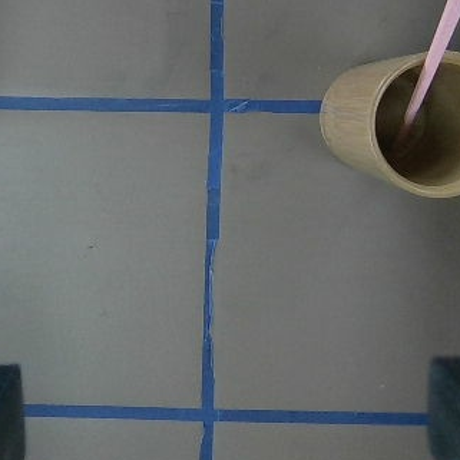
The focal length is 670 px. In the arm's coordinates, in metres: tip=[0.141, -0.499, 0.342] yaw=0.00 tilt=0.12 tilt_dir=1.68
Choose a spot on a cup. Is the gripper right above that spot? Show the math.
Cup: at (457, 145)
Spot straight below the gripper: (196, 212)
Offset right in the picture ≈ 0.166 m
Offset up in the picture ≈ 0.048 m
Picture right, in the arm's axes = (cos(yaw), sin(yaw)) = (cos(0.00), sin(0.00)) = (1.000, 0.000)
Picture up, in the arm's axes = (-sin(yaw), cos(yaw)) = (0.000, 1.000)
Move = offset right × picture right + offset up × picture up = 0.166 × (1.000, 0.000) + 0.048 × (0.000, 1.000) = (0.166, 0.048) m
Goal = tip + move = (0.141, -0.499) + (0.166, 0.048) = (0.307, -0.451) m
Distance to move = √(0.166² + 0.048²) = 0.173 m
Lined up (within 0.02 m)? 0.173 ≥ 0.02, so no
